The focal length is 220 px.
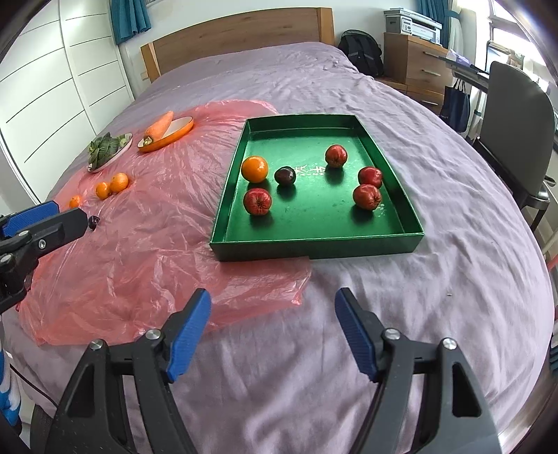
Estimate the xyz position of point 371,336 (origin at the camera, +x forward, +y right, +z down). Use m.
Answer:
(0.071, 0.039, 0.040)

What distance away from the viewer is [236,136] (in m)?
0.400

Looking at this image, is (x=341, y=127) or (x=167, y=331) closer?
(x=167, y=331)

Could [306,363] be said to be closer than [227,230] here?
Yes

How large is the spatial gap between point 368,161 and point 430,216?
0.138m

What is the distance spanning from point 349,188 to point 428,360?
0.246 m

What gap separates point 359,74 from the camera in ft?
2.574

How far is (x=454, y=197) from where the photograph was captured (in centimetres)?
22.7

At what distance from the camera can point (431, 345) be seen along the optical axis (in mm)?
64

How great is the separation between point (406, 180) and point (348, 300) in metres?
0.248

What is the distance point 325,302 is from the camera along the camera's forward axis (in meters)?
0.180

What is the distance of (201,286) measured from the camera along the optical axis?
0.197 m

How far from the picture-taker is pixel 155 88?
105.9 centimetres

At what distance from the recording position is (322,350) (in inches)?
5.92

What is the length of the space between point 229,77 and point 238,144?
32.83 inches

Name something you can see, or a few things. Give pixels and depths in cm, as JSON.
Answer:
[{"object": "dark plum", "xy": [93, 220], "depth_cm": 30.0}, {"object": "pink plastic sheet", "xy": [146, 238], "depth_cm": 25.1}, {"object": "green tray", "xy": [314, 244], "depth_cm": 19.9}, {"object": "carrot", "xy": [160, 127], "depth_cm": 46.9}]

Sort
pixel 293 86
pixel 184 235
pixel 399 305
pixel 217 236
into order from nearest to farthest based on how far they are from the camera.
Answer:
pixel 399 305 < pixel 217 236 < pixel 184 235 < pixel 293 86

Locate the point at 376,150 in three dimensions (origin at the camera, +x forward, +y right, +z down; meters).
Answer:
(0.285, 0.160, -0.129)
